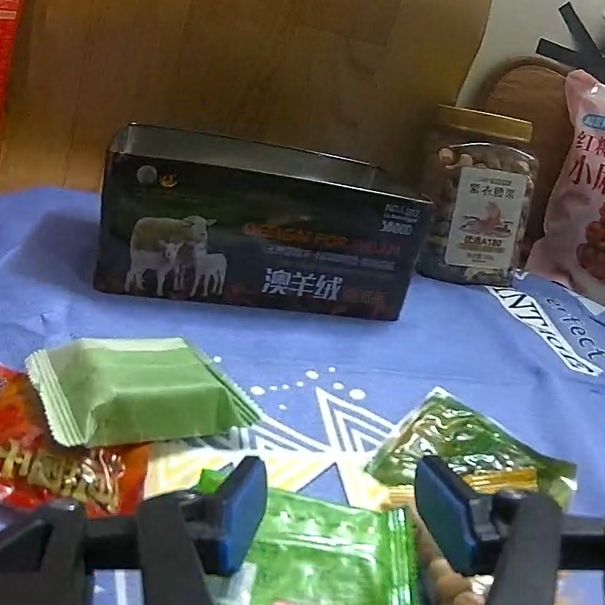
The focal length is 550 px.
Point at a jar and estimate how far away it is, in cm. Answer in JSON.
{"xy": [480, 167], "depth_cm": 43.2}
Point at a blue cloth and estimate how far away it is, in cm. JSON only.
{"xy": [4, 274], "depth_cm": 26.9}
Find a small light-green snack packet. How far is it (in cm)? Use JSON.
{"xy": [103, 391], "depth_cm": 18.0}
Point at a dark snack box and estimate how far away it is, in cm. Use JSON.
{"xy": [206, 218], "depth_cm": 29.2}
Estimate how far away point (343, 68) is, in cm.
44.7
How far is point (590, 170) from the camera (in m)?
0.485
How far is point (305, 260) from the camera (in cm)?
32.3
